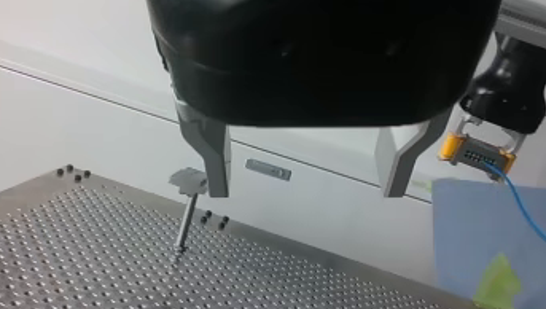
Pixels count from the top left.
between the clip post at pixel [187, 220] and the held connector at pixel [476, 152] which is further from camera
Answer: My answer is the clip post.
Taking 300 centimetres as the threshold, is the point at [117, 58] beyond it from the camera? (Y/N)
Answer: N
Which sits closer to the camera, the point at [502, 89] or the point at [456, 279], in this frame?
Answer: The point at [502, 89], it seems.
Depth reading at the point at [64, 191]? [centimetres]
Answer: Approximately 70.1 centimetres.
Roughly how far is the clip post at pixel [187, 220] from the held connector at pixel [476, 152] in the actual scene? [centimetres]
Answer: Around 35.8 centimetres.
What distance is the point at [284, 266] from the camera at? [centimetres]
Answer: Estimated at 67.9 centimetres.
